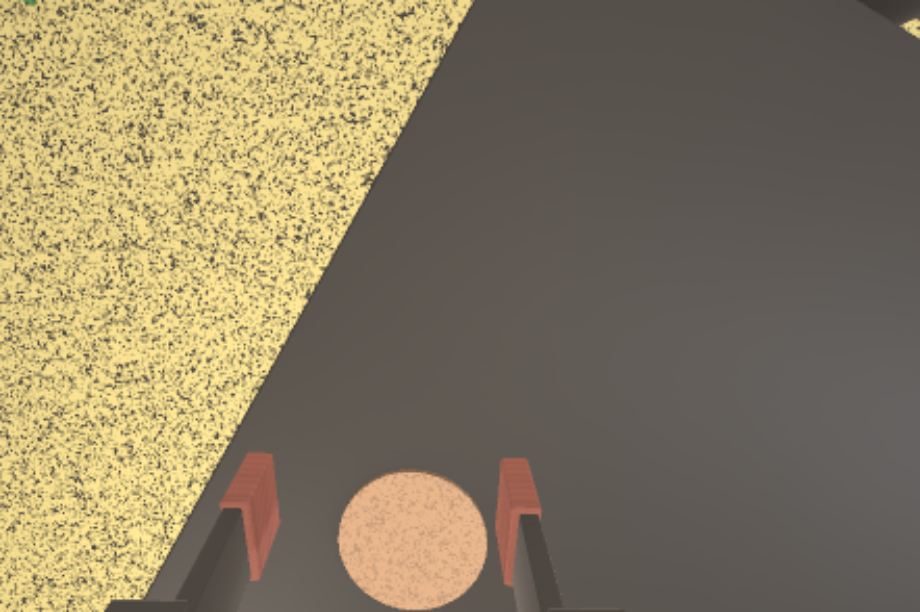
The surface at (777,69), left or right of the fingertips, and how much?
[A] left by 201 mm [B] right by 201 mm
B
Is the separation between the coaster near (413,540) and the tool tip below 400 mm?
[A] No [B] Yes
B
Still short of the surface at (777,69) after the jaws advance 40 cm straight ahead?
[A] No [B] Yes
A
